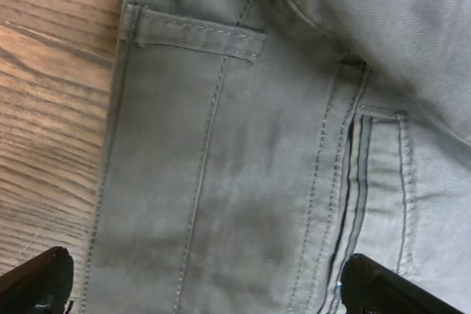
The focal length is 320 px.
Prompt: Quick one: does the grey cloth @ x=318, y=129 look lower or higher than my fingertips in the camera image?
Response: higher

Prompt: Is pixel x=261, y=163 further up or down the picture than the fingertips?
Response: up

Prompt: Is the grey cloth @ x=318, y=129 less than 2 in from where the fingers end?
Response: no

